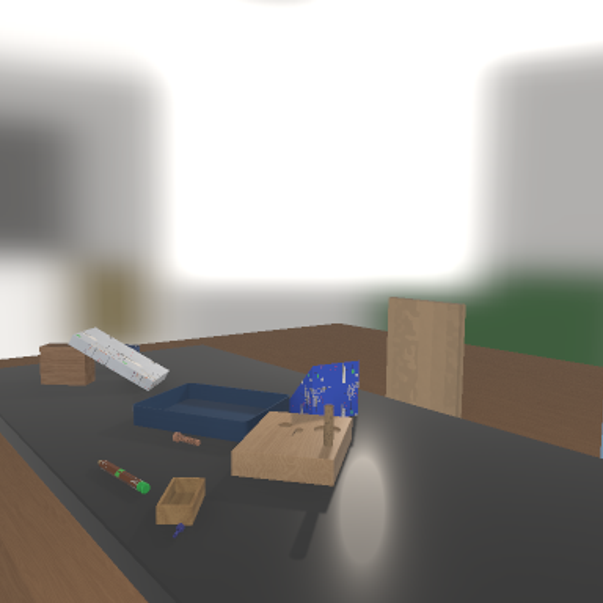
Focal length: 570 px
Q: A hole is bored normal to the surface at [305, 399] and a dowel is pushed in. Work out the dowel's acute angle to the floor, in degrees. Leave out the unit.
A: 0
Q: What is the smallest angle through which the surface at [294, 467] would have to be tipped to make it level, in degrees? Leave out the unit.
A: 90
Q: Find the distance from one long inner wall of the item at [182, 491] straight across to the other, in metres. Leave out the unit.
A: 0.028
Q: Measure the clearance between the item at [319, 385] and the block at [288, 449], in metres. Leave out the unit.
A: 0.052
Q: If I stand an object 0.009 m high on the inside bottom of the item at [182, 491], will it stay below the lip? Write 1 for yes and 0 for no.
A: 1
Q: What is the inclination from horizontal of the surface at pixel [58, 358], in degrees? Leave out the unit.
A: 90
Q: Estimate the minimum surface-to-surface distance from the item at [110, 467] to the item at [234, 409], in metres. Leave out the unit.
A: 0.139
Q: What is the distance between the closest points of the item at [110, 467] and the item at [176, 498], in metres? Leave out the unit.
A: 0.026
